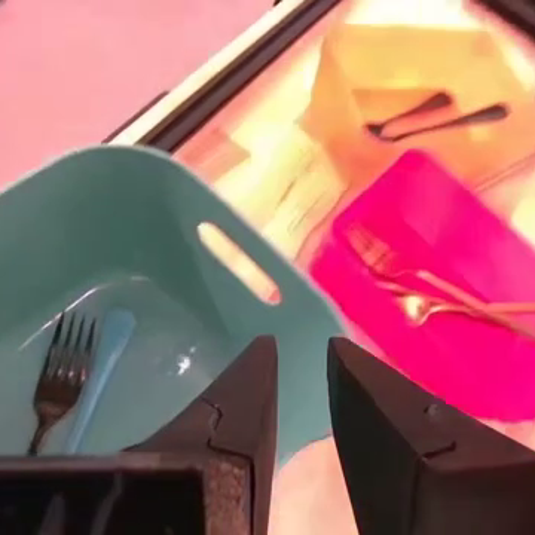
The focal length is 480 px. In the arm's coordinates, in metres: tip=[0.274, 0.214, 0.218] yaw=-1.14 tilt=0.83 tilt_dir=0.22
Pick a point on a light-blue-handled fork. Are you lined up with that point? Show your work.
Light-blue-handled fork: at (109, 351)
Spot straight below the gripper: (201, 454)
Error right in the image ≈ -0.064 m
Error up in the image ≈ 0.060 m
Image right, in the arm's axes = (cos(yaw), sin(yaw)) = (cos(-1.14), sin(-1.14)) = (0.418, -0.909)
Image up, in the arm's axes = (-sin(yaw), cos(yaw)) = (0.909, 0.418)
Move = error right × image right + error up × image up = -0.064 × (0.418, -0.909) + 0.060 × (0.909, 0.418) = (0.028, 0.083) m
Target = tip + move = (0.274, 0.214) + (0.028, 0.083) = (0.302, 0.297) m
Distance to move = √(0.028² + 0.083²) = 0.088 m
Lined up (within 0.02 m)? 0.088 ≥ 0.02, so no
